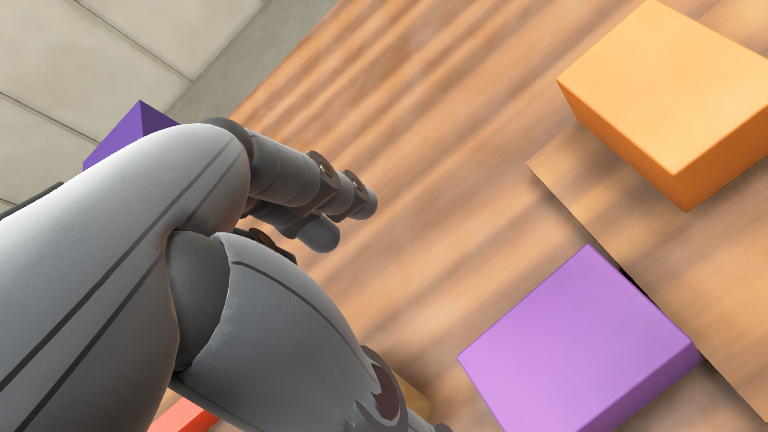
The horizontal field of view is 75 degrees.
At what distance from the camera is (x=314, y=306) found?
9.4cm

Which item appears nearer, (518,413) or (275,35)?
(518,413)

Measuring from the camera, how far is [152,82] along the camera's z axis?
2.672 m

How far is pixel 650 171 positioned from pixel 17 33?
2.846 metres

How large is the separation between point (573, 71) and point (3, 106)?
9.829 feet

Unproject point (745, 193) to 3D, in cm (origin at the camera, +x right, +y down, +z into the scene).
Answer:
(19.6, -1.2, 27.0)

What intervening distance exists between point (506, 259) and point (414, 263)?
7.8 centimetres

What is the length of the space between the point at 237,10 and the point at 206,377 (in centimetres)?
282.8

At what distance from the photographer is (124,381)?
6.3 centimetres

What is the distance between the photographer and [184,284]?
0.261 ft

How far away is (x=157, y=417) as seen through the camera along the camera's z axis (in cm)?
51.0

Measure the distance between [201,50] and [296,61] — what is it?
90.70 inches

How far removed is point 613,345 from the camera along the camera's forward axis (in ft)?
0.805

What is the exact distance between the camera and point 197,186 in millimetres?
97

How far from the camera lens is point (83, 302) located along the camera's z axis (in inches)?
2.46

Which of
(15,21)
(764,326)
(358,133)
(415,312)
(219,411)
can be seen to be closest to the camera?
(219,411)

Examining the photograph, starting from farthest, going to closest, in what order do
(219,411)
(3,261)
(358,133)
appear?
1. (358,133)
2. (219,411)
3. (3,261)

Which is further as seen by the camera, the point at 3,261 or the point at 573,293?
the point at 573,293

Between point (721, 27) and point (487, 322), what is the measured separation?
240mm

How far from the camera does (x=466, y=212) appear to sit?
0.389 meters

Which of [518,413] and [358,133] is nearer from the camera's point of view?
[518,413]

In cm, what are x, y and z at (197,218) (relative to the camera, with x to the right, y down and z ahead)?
(-3.5, 0.0, 9.3)

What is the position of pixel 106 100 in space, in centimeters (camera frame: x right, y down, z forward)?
(-147.5, -61.4, 264.6)
